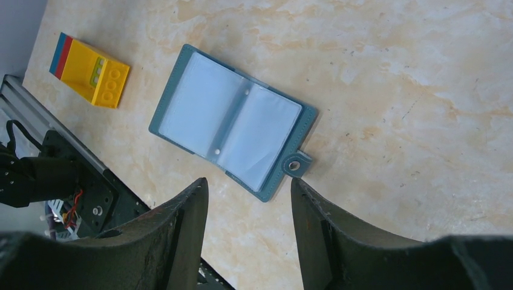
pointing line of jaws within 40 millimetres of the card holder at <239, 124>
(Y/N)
N

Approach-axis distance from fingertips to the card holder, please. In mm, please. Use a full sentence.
The axial distance from the jaws to the card holder is 113 millimetres.

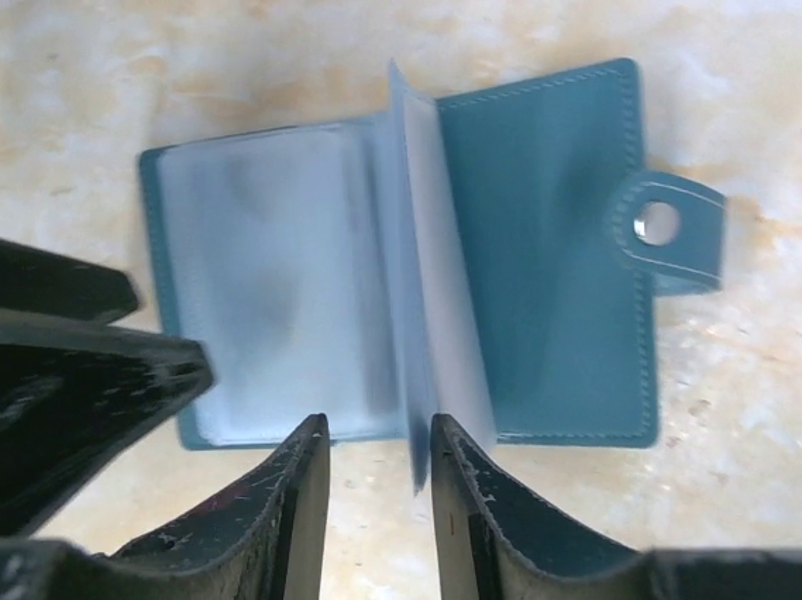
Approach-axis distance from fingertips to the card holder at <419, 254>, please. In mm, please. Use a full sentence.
The axial distance from the jaws to the card holder at <419, 254> is 50 millimetres.

